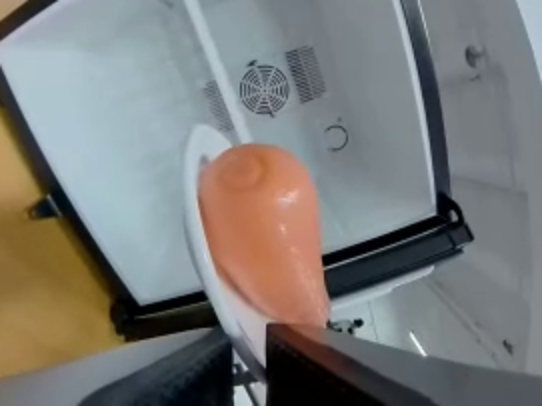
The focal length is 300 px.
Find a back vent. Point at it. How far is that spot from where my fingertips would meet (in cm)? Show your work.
Where the fingertips would meet: pixel (269, 316), depth ≈ 11.0 cm
Back vent: pixel (301, 61), depth ≈ 47.2 cm
Ahead = object depth - fingertip depth = 47.2 - 11.0 = 36.2 cm
Right of the fingertips ≈ 7.8 cm
Down from the fingertips ≈ -24.5 cm
Distance = √(ahead² + right² + down²) = √(36.2² + 7.8² + (-24.5)²) = 44.4 cm
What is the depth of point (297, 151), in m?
0.53
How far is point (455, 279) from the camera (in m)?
4.02
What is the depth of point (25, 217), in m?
0.31
